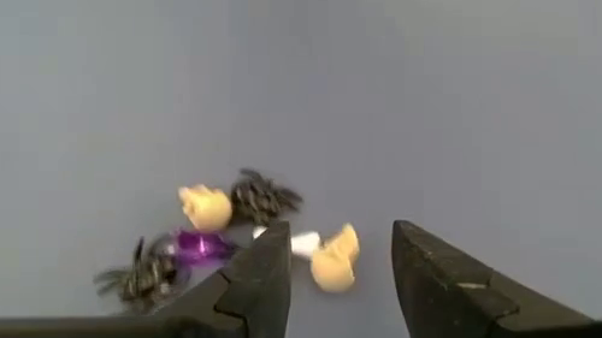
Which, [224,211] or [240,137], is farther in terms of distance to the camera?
[240,137]

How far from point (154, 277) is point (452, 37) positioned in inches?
6.94

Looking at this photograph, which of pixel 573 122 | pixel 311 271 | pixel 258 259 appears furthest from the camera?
pixel 573 122

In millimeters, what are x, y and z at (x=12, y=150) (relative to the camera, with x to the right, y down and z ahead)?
(-128, -8, 174)

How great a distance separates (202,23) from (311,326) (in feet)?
0.521

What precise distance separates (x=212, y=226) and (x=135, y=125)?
66 millimetres

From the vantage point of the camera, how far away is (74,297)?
0.143 metres

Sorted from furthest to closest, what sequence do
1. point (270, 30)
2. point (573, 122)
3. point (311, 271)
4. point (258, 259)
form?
point (270, 30) > point (573, 122) > point (311, 271) > point (258, 259)

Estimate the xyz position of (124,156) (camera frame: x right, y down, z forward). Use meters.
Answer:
(-0.076, -0.005, 0.170)

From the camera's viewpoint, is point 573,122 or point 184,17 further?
point 184,17

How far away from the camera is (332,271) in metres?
0.135

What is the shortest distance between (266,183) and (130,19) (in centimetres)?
12.5

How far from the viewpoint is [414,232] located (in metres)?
0.094

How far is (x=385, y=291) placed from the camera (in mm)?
141

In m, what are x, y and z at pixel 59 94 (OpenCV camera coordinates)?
(-0.115, -0.036, 0.188)

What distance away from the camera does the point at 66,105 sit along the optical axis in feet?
0.605

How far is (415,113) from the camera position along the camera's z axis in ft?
0.578

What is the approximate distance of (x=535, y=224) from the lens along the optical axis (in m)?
0.151

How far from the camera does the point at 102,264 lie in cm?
14.9

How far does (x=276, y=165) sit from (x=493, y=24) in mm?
136

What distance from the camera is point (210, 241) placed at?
147 mm

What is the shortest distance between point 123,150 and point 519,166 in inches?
6.70

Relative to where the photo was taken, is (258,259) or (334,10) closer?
(258,259)
